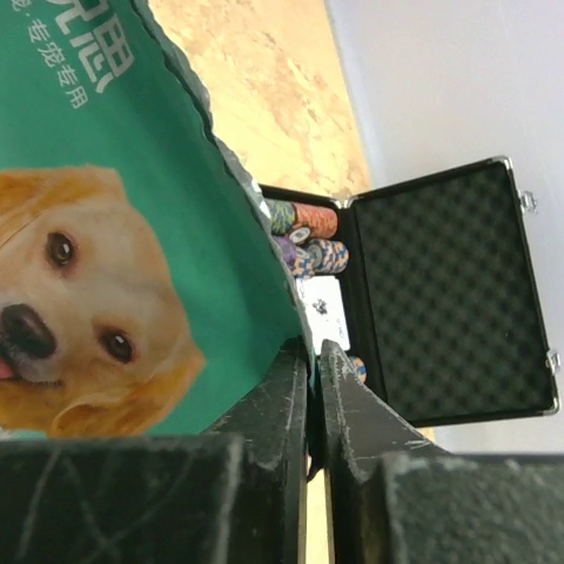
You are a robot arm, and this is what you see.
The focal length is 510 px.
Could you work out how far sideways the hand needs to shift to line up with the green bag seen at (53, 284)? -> Left by 3.3 in
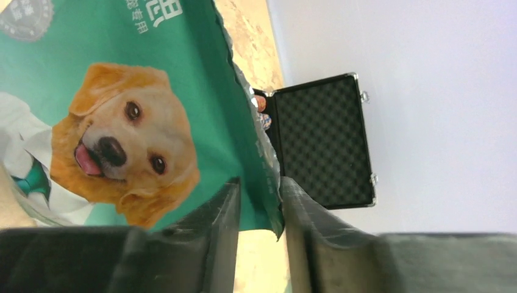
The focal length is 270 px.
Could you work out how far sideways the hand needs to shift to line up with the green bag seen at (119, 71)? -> Left by 3.6 in
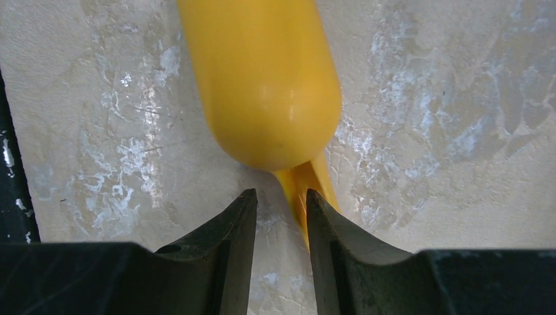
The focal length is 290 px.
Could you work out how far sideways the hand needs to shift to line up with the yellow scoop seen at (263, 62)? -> Left by 0.2 in
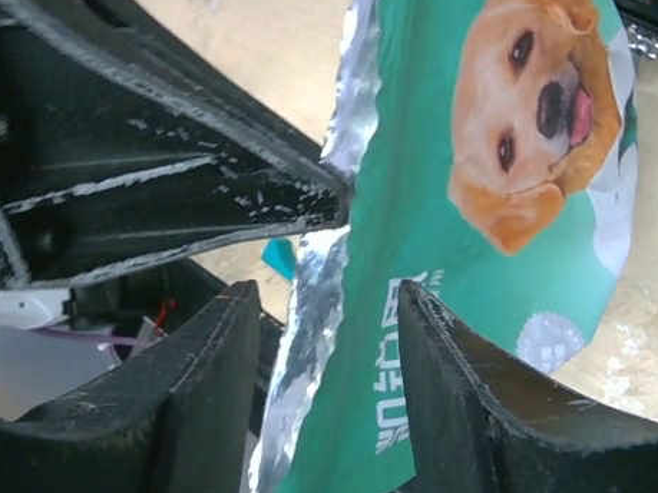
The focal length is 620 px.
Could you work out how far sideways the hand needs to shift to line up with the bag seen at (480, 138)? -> Right by 2.1 in
